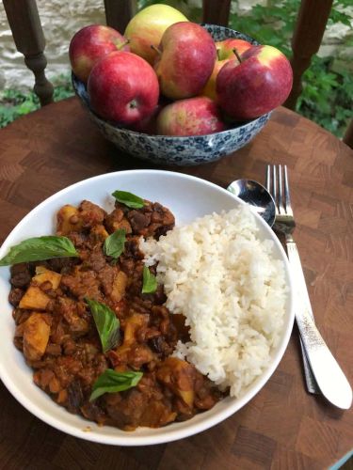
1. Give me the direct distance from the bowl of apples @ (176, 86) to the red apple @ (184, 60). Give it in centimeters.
Roughly 3 cm in a straight line.
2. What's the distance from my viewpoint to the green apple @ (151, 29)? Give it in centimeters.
It's roughly 65 cm from the lens.
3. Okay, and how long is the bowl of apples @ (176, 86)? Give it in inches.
About 8 in.
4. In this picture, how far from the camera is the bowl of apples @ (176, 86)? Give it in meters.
The camera is 0.62 m from the bowl of apples @ (176, 86).
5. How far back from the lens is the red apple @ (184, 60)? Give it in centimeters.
Close to 61 cm.
